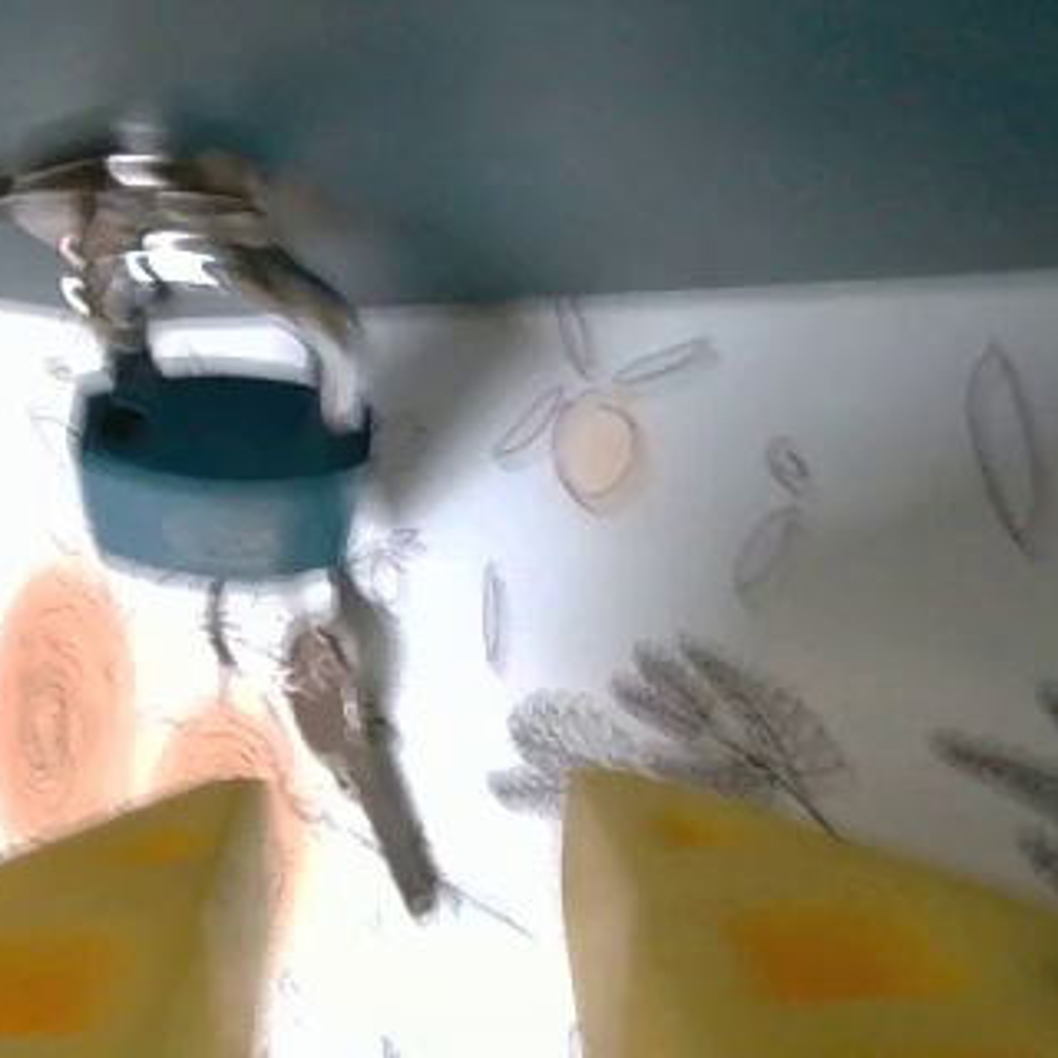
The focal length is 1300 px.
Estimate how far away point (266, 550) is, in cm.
11.1
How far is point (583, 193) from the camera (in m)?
0.08
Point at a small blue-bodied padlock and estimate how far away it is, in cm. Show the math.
Position in the image: (213, 474)
Edges: (79, 448), (355, 502)
Span in pixels = √((355 - 79)² + (502 - 448)²) = 281 px
Physical span ≈ 2.4 cm
Depth = focal length · physical span / span in pixels = 1300 · 2.4 / 281 = 11.1 cm
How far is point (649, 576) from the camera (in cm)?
10.5
